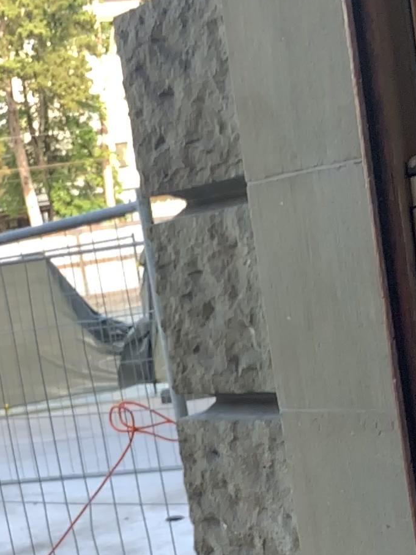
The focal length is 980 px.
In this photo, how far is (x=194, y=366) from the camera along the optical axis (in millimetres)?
2465

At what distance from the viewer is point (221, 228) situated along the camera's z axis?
2.38 m

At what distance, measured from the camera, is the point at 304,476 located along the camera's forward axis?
2.24 meters

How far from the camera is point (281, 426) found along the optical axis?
7.52 ft

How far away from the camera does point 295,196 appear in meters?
2.14

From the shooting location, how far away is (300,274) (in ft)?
7.07

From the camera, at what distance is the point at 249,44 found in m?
2.19

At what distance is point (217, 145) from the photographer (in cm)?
235

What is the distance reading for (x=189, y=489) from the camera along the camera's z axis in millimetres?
2525
